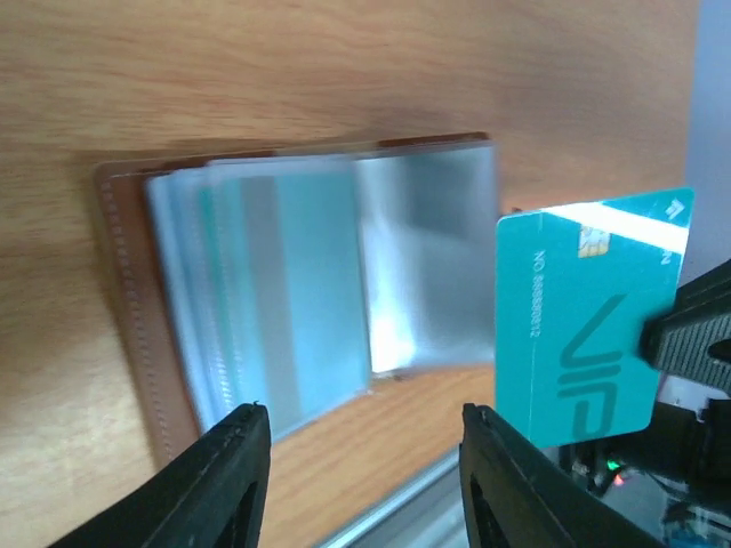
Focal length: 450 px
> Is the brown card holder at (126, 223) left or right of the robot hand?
left
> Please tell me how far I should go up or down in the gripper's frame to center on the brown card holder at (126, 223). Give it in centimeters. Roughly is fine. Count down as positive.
-3
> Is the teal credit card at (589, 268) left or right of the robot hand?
right
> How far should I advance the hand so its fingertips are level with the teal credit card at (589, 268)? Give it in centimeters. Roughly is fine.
4
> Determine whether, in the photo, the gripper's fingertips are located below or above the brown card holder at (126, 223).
below
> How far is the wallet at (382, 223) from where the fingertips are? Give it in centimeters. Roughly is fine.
10
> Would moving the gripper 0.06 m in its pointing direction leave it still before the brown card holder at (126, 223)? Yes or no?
no
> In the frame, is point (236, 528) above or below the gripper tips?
below
